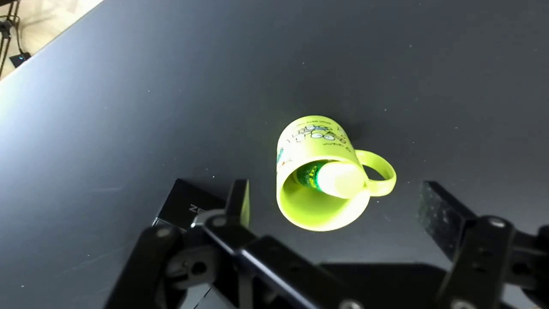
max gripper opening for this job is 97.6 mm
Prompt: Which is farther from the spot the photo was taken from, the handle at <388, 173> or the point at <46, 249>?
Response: point at <46, 249>

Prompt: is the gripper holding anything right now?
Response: no, its jaws are open and it doesn't seem to be holding anything.

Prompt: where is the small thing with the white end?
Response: inside the mug

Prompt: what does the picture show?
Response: a robot gripper is open over a dark table where a lime green mug lies on its side with a small green and white item inside.

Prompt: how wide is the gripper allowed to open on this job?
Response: 97.6 mm

